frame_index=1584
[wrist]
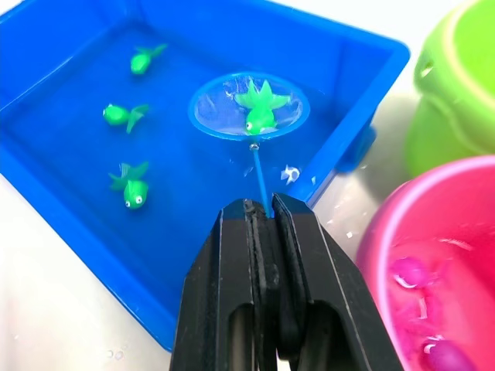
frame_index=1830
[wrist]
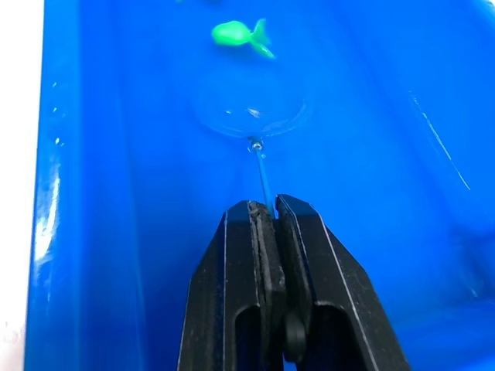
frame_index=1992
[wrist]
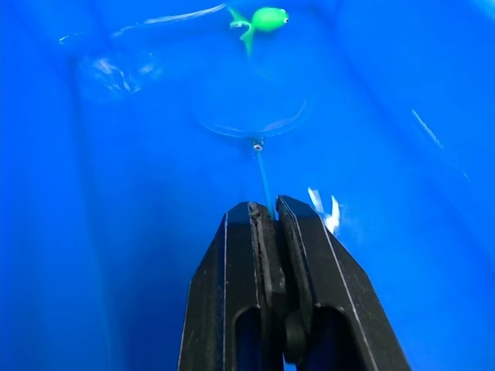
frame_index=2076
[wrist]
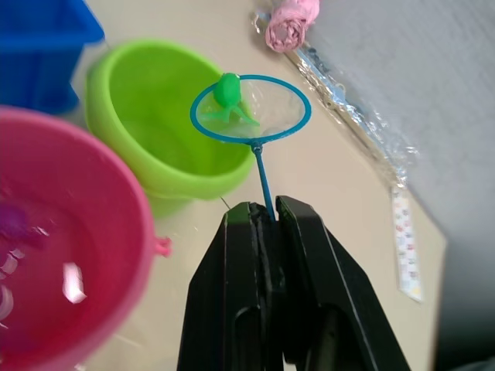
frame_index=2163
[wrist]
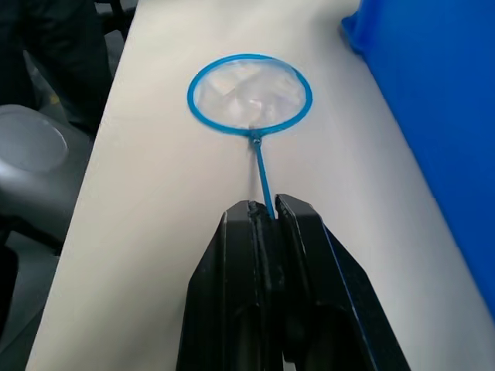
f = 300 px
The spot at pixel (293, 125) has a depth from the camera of 0.161 m.
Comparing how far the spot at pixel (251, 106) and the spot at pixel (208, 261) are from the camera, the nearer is the spot at pixel (208, 261).
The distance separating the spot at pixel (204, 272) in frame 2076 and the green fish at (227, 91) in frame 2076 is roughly 0.144 m.
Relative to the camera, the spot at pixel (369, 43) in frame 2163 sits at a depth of 0.190 m.
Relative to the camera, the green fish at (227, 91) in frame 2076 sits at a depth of 0.187 m.
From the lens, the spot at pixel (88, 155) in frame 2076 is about 0.155 m away.
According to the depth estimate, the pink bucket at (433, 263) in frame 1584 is 0.177 m from the camera.
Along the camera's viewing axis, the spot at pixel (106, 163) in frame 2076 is 0.155 m out.
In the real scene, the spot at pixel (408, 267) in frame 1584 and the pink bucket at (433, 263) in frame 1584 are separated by 0.016 m, point to point.
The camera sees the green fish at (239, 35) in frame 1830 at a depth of 0.175 m.
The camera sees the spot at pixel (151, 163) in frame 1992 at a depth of 0.158 m.
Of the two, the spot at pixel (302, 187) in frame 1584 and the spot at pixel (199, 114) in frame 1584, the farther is the spot at pixel (199, 114) in frame 1584.
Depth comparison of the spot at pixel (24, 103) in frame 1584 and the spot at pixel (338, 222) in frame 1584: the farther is the spot at pixel (24, 103) in frame 1584.
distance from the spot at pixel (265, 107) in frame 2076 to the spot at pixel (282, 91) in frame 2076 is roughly 0.020 m
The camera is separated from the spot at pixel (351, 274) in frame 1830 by 0.062 m.
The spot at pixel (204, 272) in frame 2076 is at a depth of 0.065 m.
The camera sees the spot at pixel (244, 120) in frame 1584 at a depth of 0.194 m.
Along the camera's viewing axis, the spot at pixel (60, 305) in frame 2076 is 0.182 m out.
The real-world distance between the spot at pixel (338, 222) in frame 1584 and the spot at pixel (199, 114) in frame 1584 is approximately 0.121 m.
